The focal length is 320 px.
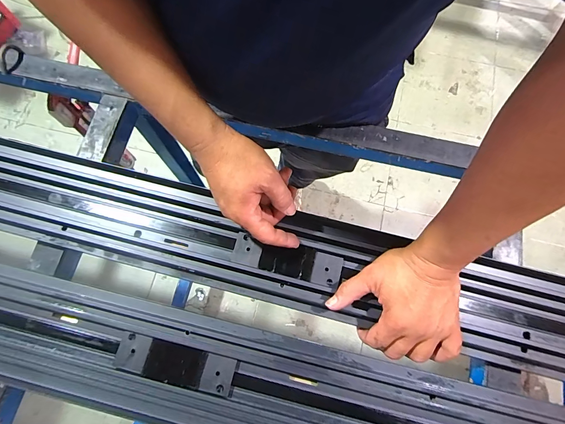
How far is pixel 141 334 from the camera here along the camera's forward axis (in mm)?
389

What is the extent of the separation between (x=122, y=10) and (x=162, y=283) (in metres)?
1.104

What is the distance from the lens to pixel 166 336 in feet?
1.277

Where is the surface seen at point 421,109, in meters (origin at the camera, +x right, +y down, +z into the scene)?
(0.622, -0.458, 1.440)

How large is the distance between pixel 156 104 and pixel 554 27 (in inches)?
78.25

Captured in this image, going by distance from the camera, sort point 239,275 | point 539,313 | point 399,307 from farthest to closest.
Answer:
point 539,313 → point 239,275 → point 399,307

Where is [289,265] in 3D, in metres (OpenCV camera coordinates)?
(0.009, 0.067, 0.408)

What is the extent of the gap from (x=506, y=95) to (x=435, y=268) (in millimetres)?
1469

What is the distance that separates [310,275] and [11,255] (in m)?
1.566

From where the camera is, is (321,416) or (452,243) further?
(321,416)

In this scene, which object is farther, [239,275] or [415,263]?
[239,275]

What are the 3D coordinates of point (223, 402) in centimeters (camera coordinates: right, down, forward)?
(-6.8, 21.9, 36.9)

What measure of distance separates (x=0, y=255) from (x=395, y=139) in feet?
5.391

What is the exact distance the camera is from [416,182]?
1.325 meters

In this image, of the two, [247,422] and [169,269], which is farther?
[169,269]

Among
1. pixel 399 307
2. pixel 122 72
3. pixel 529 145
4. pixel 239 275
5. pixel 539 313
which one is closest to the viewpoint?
pixel 529 145

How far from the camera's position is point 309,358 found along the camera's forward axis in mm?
386

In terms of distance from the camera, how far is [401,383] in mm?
371

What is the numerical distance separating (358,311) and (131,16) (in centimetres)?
38.4

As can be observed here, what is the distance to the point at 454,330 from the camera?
0.361 m

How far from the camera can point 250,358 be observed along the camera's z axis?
1.246 feet

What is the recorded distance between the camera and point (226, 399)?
37.0 cm

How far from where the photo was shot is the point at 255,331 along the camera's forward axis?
395mm
